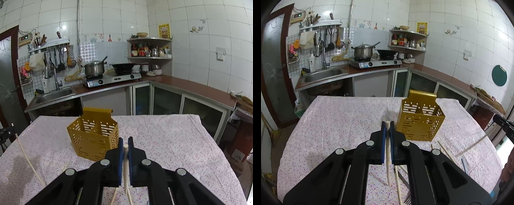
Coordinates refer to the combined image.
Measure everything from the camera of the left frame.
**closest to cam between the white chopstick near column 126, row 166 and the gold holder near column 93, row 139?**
The white chopstick is nearer the lens.

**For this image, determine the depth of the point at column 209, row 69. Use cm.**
Approximately 120.2 centimetres.

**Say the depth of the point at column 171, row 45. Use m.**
I'd say 1.618 metres.

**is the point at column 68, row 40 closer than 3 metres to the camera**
Yes.

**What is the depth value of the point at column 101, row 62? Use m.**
Close to 1.201 metres.

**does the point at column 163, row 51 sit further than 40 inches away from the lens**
Yes.

